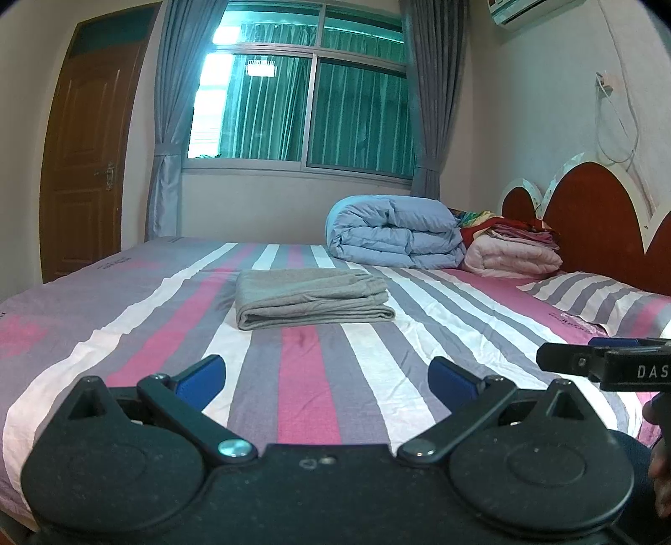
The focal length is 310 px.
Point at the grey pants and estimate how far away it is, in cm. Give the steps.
Location: (313, 298)
Opposite edges: (234, 301), (387, 290)
Size in pixels = sqrt((387 - 234)^2 + (301 - 290)^2) = 153 px
Real size ≈ 29.0 cm
Distance = focal length * real size / size in pixels = 310 * 29.0 / 153 = 58.8 cm
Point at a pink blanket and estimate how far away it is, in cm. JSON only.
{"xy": [512, 258], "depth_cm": 115.3}
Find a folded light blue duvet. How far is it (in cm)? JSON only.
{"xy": [394, 239], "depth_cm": 115.7}
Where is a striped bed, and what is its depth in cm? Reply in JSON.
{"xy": [126, 319], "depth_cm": 45.8}
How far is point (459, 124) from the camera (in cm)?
197.8
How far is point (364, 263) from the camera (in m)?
1.117
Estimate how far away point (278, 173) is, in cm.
187.8
